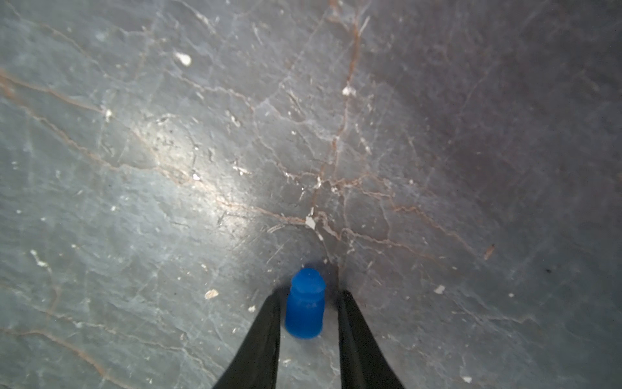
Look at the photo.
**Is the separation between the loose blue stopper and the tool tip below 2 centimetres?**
yes

